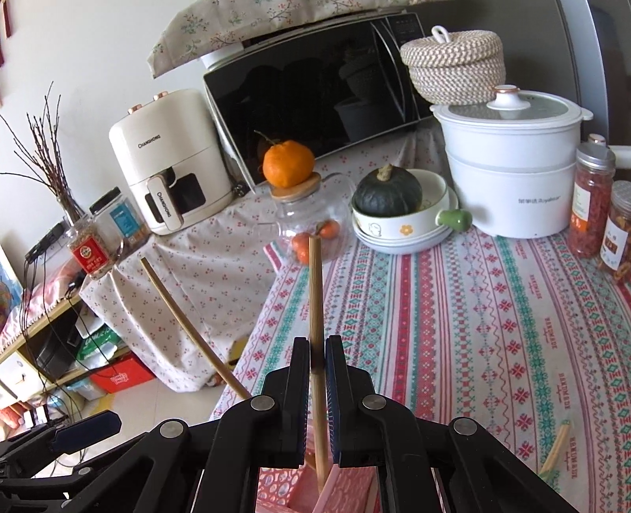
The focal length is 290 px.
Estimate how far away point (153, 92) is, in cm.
63.1
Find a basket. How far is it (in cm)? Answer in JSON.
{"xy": [456, 68], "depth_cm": 30.2}
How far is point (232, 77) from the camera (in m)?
0.421
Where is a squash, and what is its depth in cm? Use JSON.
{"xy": [389, 191], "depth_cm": 39.1}
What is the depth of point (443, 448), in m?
0.062
